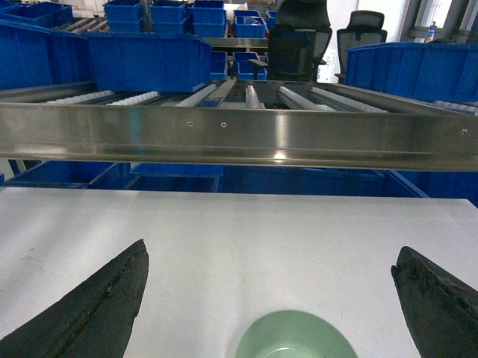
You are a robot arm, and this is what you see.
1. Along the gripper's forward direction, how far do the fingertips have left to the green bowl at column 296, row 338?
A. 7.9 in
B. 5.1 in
B. 5.1 in
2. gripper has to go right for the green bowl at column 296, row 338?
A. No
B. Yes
B. Yes
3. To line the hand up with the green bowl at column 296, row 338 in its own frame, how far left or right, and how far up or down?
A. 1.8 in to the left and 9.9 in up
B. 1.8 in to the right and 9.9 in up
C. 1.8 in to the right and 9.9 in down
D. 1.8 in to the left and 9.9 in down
C. 1.8 in to the right and 9.9 in down
